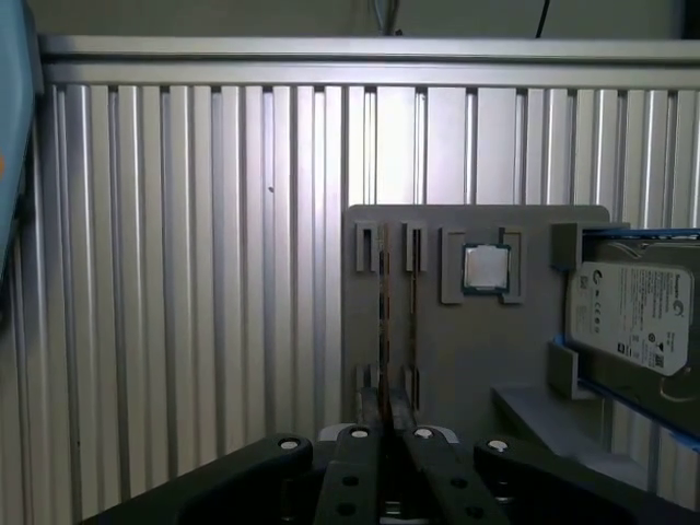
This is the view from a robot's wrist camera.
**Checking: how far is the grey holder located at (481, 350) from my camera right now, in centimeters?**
Its depth is about 33.7 cm.

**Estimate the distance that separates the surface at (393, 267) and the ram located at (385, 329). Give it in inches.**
My estimate is 1.9 in.

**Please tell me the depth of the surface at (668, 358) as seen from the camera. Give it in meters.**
About 0.230 m.

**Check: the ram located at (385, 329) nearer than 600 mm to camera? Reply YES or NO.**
YES

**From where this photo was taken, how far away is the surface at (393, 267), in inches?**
Roughly 13.0 in.

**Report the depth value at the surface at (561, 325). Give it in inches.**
Close to 13.2 in.

